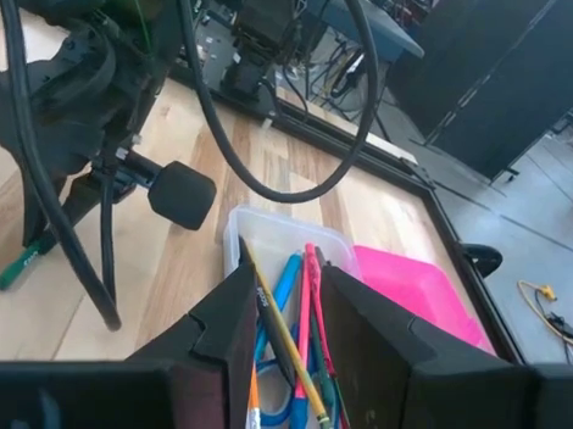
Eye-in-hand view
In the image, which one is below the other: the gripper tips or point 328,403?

Point 328,403

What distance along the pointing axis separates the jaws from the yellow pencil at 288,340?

Approximately 14.8 centimeters

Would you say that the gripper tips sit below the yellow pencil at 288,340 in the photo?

No

